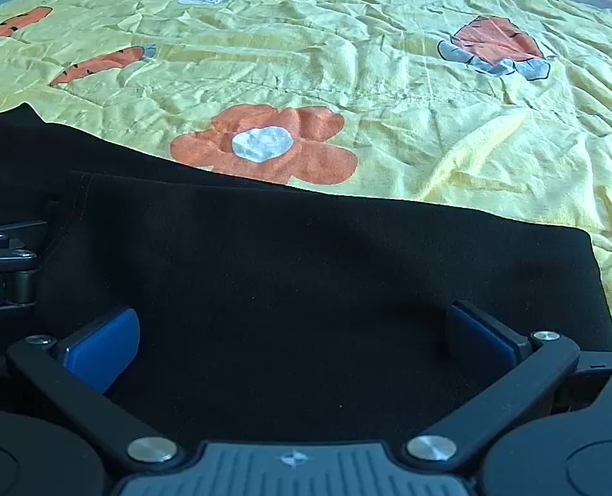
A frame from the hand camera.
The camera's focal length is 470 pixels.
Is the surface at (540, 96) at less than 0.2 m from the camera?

no

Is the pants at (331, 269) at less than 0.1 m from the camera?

no

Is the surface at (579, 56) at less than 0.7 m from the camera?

yes

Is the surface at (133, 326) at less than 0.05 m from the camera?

no

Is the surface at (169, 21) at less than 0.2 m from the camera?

no

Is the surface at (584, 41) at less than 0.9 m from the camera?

yes

